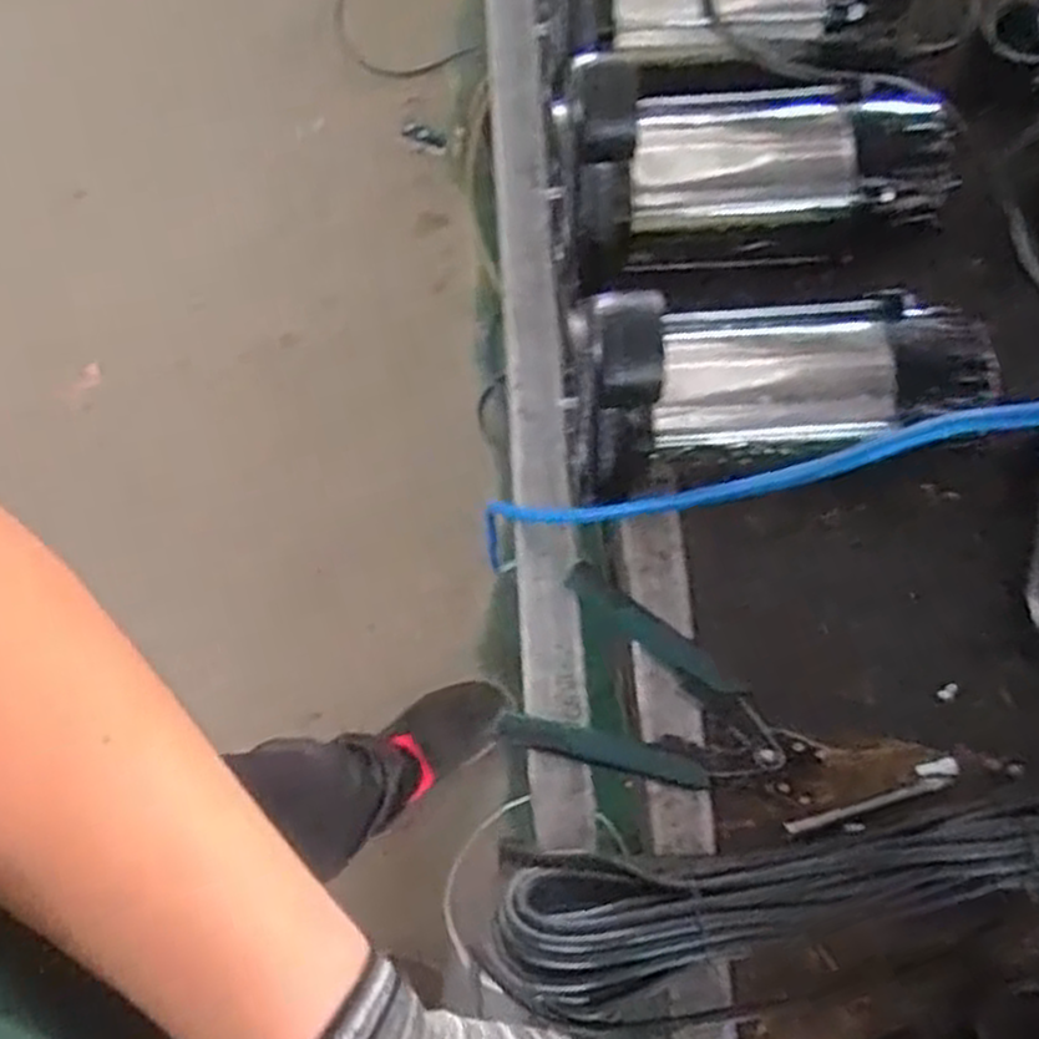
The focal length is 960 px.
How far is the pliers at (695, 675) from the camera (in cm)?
55.6
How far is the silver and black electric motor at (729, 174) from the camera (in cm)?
57.7
